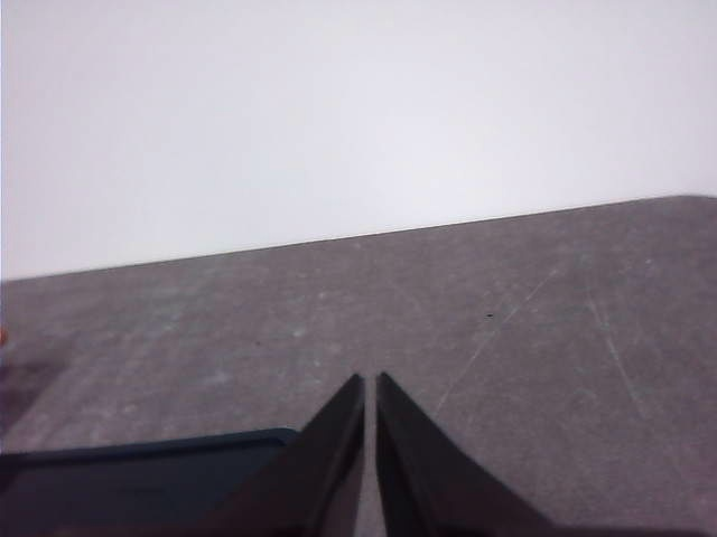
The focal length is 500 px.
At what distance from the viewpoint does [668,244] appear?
0.578 m

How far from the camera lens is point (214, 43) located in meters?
0.631

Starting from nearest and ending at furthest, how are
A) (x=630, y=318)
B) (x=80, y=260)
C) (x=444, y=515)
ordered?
(x=444, y=515) → (x=630, y=318) → (x=80, y=260)

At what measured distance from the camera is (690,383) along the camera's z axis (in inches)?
14.05

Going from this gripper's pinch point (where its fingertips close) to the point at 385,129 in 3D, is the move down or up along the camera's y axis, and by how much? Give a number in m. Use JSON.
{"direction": "up", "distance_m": 0.215}

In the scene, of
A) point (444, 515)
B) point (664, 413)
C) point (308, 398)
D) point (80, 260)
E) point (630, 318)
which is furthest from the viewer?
point (80, 260)

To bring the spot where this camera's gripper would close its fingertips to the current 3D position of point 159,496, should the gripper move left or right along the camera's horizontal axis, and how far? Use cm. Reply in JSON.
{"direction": "left", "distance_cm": 13.0}

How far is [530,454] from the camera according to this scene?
314 millimetres

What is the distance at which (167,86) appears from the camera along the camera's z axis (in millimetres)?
651

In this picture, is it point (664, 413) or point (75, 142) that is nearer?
point (664, 413)

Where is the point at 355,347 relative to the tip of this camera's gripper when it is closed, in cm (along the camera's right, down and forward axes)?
(-1.2, 4.4, 33.6)

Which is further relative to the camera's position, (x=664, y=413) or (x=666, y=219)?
(x=666, y=219)

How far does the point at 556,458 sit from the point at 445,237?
1.355 ft

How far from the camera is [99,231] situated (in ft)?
2.389

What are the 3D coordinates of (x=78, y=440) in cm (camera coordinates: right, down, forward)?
(-21.7, 13.1, 38.2)

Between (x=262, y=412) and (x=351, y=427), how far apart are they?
0.315 metres

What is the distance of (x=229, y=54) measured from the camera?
63.6 centimetres

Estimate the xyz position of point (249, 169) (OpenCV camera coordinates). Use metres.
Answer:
(-0.163, -0.134, 0.696)

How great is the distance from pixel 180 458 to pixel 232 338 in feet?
0.558

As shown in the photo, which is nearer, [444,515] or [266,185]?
[444,515]

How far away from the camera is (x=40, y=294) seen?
27.07 inches

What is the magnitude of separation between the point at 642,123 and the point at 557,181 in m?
0.129

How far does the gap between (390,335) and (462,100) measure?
358 mm

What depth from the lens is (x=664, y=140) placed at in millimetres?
689

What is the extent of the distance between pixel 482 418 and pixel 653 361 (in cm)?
14.5

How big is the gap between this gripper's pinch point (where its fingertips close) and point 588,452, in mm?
245

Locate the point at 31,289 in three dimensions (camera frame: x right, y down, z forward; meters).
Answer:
(-0.470, 0.031, 0.711)
